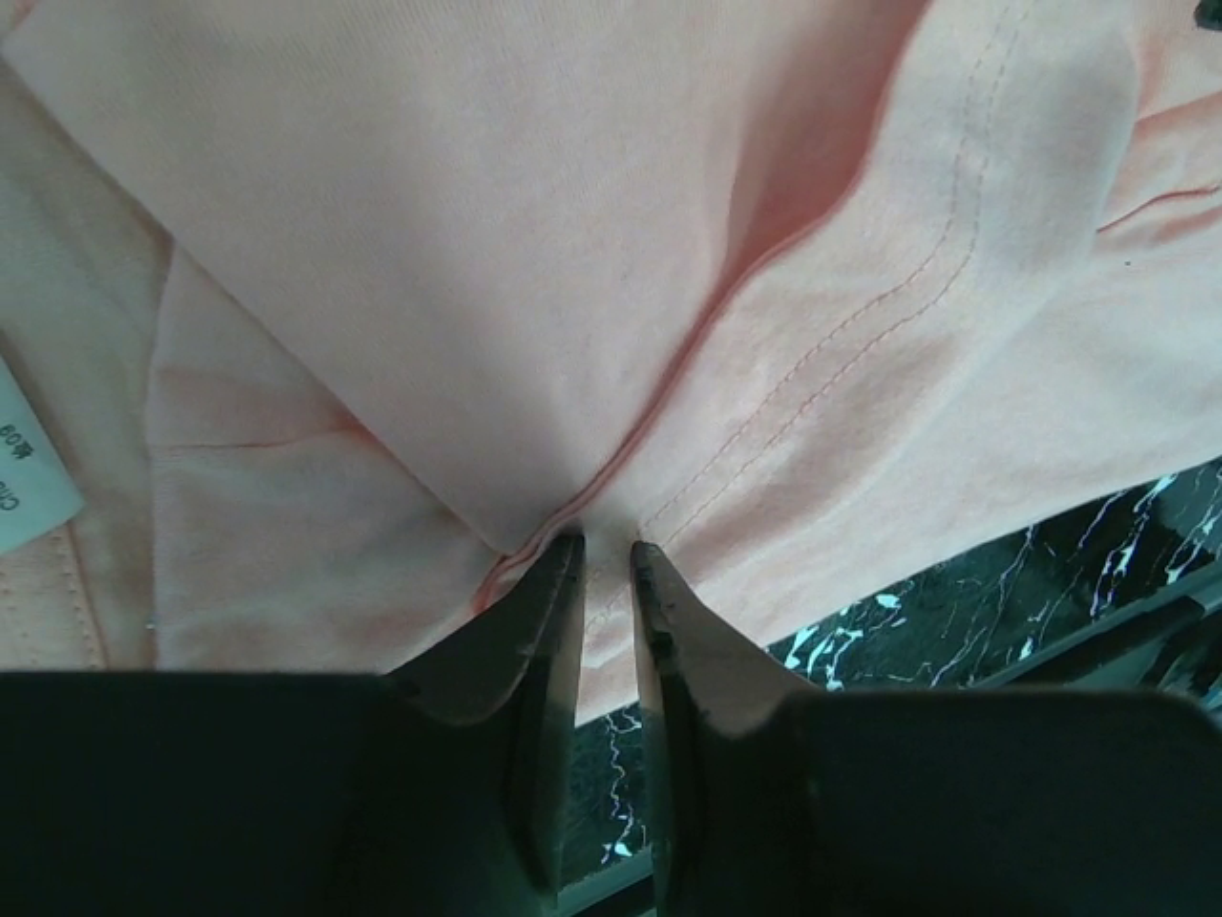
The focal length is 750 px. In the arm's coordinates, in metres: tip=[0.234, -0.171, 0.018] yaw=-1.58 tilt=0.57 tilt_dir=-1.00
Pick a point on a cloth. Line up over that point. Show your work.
Cloth: at (804, 295)
Spot straight below the gripper: (604, 562)
Error right in the image ≈ 0.035 m
Error up in the image ≈ 0.053 m
Image right, in the arm's axes = (cos(yaw), sin(yaw)) = (cos(-1.58), sin(-1.58)) = (-0.009, -1.000)
Image up, in the arm's axes = (-sin(yaw), cos(yaw)) = (1.000, -0.009)
Move = error right × image right + error up × image up = 0.035 × (-0.009, -1.000) + 0.053 × (1.000, -0.009) = (0.053, -0.035) m
Goal = tip + move = (0.234, -0.171) + (0.053, -0.035) = (0.287, -0.206) m
Length of the move = √(0.053² + (-0.035)²) = 0.064 m
Lined up already (within 0.02 m)? 0.064 ≥ 0.02, so no
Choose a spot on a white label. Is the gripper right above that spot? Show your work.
White label: at (41, 497)
Spot straight below the gripper: (604, 562)
Error right in the image ≈ -0.082 m
Error up in the image ≈ 0.039 m
Image right, in the arm's axes = (cos(yaw), sin(yaw)) = (cos(-1.58), sin(-1.58)) = (-0.009, -1.000)
Image up, in the arm's axes = (-sin(yaw), cos(yaw)) = (1.000, -0.009)
Move = error right × image right + error up × image up = -0.082 × (-0.009, -1.000) + 0.039 × (1.000, -0.009) = (0.040, 0.082) m
Goal = tip + move = (0.234, -0.171) + (0.040, 0.082) = (0.274, -0.089) m
Length of the move = √(0.040² + 0.082²) = 0.091 m
Lined up (within 0.02 m)? 0.091 ≥ 0.02, so no
